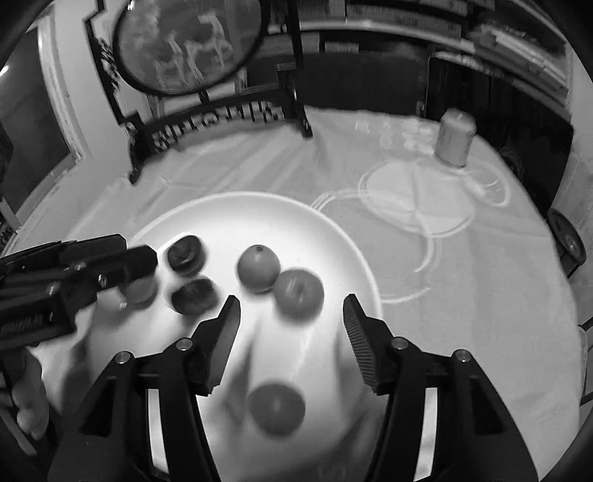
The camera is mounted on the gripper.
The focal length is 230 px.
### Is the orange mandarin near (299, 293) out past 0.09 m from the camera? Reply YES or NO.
YES.

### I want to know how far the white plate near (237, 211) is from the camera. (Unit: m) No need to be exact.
0.23 m.

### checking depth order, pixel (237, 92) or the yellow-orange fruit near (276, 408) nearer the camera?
The yellow-orange fruit near (276, 408).

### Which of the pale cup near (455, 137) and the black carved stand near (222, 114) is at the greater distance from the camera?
The black carved stand.

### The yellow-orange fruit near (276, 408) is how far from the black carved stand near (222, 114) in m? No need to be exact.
0.48 m.

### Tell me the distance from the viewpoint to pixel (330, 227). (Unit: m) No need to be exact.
0.19 m.

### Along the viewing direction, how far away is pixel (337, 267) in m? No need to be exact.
0.18 m.

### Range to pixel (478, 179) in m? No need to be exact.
0.27 m.

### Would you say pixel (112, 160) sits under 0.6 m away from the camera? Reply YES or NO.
NO.

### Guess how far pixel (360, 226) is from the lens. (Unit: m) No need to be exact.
0.23 m.

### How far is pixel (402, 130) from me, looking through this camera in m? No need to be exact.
0.39 m.

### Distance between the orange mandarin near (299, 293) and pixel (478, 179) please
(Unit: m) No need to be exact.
0.35 m.

